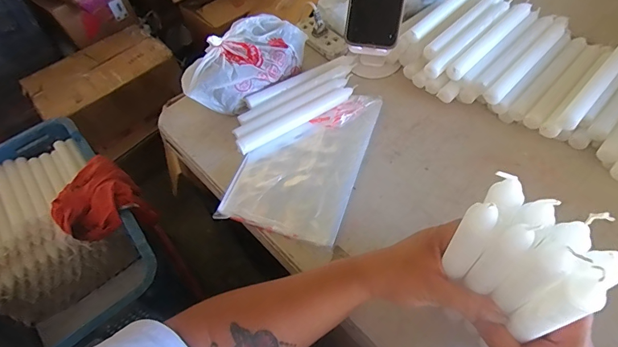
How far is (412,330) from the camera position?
38.4 cm

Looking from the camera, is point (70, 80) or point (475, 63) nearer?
point (475, 63)

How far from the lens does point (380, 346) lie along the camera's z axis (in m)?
0.380

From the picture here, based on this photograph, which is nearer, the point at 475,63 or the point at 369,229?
the point at 369,229

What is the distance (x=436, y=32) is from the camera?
0.574 m

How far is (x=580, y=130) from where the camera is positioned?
0.492 metres

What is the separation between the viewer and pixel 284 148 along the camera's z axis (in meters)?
0.539

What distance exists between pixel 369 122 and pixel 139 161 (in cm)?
100.5

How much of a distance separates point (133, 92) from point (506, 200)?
1.254 metres

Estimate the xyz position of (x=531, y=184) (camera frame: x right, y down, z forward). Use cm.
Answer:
(28.4, 1.3, 47.6)

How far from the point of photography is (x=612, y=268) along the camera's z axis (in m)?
0.211

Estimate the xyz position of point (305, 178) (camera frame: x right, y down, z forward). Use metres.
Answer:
(-0.004, 0.007, 0.503)

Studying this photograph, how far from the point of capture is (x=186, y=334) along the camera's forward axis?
354 millimetres

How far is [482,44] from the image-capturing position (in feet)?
1.786

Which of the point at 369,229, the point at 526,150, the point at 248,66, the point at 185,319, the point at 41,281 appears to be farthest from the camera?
the point at 41,281

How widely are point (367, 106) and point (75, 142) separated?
26.62 inches

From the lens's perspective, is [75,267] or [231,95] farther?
[75,267]

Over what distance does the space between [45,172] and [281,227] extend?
2.309 ft

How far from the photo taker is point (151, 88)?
50.19 inches

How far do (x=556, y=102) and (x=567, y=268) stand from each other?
0.375 m

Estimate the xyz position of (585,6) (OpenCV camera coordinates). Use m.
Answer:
(0.504, -0.304, 0.678)

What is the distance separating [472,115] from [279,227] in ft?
1.082

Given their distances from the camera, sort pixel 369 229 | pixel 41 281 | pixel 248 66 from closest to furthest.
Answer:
pixel 369 229 < pixel 248 66 < pixel 41 281
